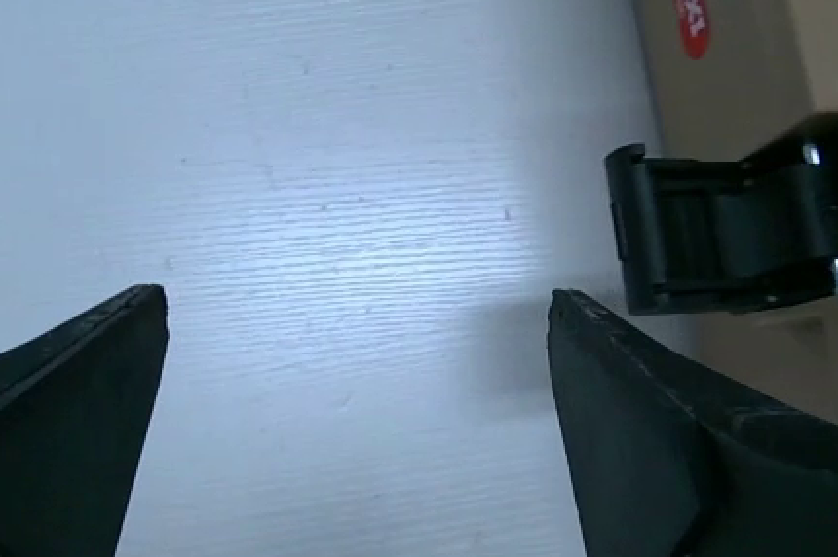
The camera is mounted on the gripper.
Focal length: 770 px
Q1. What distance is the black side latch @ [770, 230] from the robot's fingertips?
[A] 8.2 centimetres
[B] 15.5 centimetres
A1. [B]

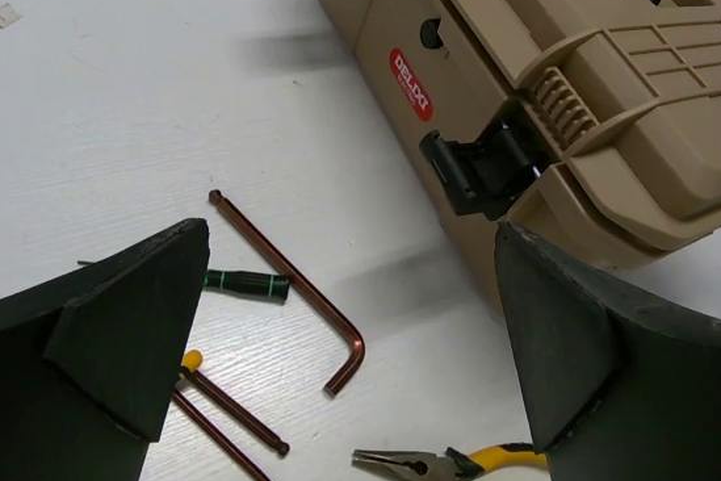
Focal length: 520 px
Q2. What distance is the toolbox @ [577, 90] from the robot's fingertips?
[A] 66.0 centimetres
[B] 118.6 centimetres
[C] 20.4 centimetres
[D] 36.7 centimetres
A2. [C]

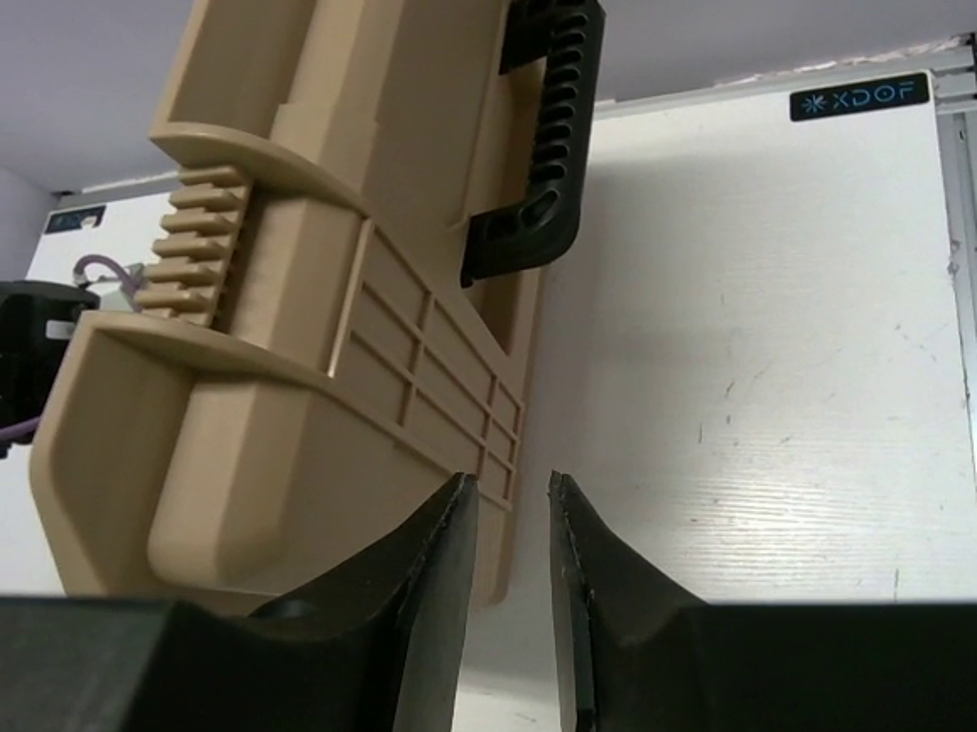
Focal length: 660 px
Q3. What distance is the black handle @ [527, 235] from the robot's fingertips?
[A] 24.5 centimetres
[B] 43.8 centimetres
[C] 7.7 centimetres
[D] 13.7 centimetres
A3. [D]

